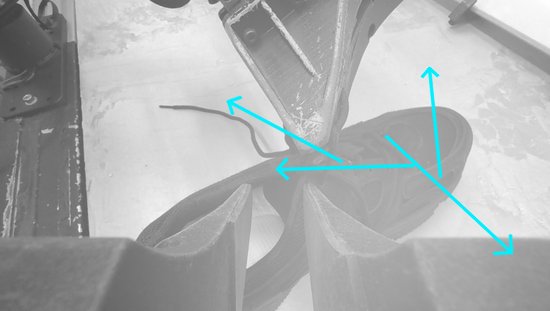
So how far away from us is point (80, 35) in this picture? About 41.7 centimeters from the camera.
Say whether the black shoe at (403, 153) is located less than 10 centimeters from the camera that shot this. Nope
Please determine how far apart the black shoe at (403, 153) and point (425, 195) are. approx 3.4 centimeters
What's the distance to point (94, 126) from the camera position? Maybe 32.5 centimeters.
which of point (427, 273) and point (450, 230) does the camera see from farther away Point (450, 230) is more distant.
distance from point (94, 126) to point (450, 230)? I get 38.7 centimeters.
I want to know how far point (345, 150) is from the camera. Around 19.0 centimeters.
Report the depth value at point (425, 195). 19.9 centimeters from the camera.
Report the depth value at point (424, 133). Maybe 21.4 centimeters.
